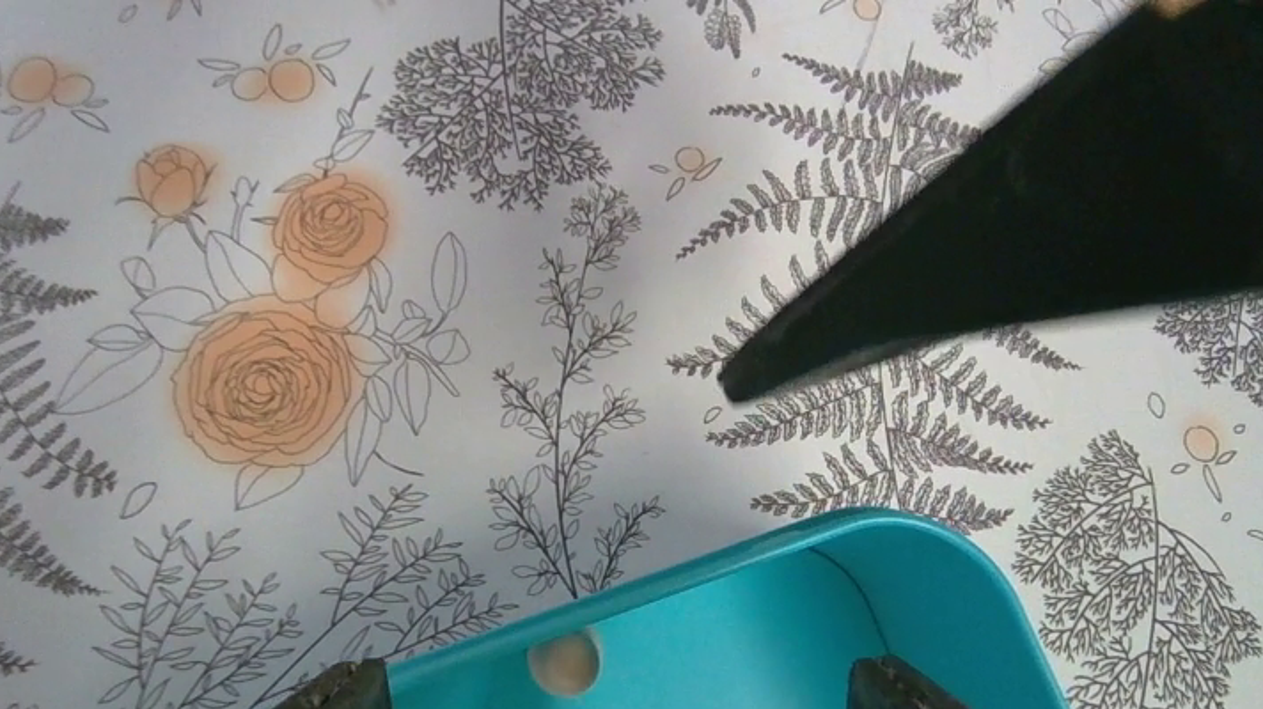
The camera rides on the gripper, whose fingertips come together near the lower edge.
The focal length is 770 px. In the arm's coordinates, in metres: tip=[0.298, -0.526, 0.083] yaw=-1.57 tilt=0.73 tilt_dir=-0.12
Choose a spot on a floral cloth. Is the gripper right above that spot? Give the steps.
Floral cloth: at (320, 266)
Where the gripper would land: (584, 680)
Error right in the image ≈ -0.063 m
Error up in the image ≈ 0.093 m
Image right, in the arm's axes = (cos(yaw), sin(yaw)) = (cos(-1.57), sin(-1.57)) = (0.001, -1.000)
Image up, in the arm's axes = (-sin(yaw), cos(yaw)) = (1.000, 0.001)
Move = error right × image right + error up × image up = -0.063 × (0.001, -1.000) + 0.093 × (1.000, 0.001) = (0.093, 0.063) m
New position = tip + move = (0.298, -0.526) + (0.093, 0.063) = (0.391, -0.463) m
Distance to move = √(0.093² + 0.063²) = 0.112 m
Lined up (within 0.02 m)? 0.112 ≥ 0.02, so no
